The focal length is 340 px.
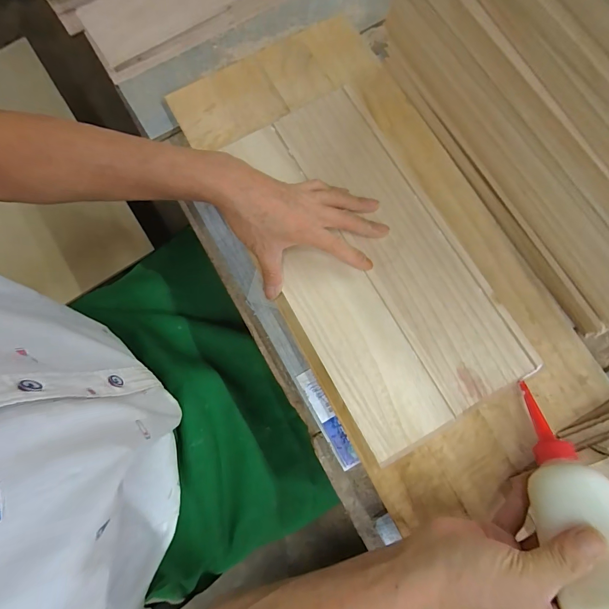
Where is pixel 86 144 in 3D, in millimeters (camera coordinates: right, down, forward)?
(-176, -129, 274)

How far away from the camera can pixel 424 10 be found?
0.329 meters

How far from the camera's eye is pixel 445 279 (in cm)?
35.2

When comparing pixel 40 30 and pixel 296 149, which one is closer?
pixel 296 149

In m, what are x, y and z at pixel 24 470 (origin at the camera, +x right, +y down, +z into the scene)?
(-0.144, 0.085, 0.174)

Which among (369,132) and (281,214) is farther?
(369,132)

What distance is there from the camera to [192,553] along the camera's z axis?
13.51 inches

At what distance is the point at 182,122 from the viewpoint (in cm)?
40.2

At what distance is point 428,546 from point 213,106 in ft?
1.610

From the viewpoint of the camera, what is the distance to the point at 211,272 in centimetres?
48.3

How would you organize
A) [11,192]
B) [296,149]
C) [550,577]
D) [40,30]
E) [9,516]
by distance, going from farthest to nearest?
[40,30] → [296,149] → [11,192] → [550,577] → [9,516]

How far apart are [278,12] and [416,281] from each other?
40.1cm

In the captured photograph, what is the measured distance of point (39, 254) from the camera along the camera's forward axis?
24.83 inches

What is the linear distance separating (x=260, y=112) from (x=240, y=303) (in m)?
0.229

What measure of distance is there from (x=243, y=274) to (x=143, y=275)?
0.588ft

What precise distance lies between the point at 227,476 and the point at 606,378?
16.03 inches

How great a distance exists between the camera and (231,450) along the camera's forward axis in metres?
0.387

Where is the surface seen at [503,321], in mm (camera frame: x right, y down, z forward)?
(201, 17, 342)

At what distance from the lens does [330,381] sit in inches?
13.26

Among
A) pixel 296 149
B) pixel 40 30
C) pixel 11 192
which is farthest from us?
pixel 40 30

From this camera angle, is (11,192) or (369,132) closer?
(11,192)

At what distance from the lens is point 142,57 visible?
16.75 inches

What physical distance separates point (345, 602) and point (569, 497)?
7.12 inches
